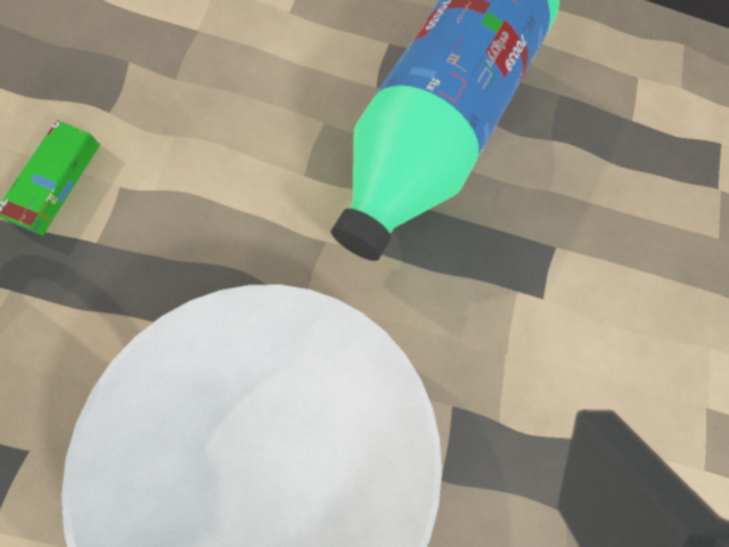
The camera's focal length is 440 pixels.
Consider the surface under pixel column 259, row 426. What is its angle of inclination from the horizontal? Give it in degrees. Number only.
0

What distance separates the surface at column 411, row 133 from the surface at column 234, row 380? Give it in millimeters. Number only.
159

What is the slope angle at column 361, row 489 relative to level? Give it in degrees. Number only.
29

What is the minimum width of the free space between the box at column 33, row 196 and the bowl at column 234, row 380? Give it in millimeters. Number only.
95

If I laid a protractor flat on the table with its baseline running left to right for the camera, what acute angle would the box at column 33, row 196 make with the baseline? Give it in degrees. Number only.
68

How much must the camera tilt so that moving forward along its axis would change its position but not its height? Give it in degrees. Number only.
75

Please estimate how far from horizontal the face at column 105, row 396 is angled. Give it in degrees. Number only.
62

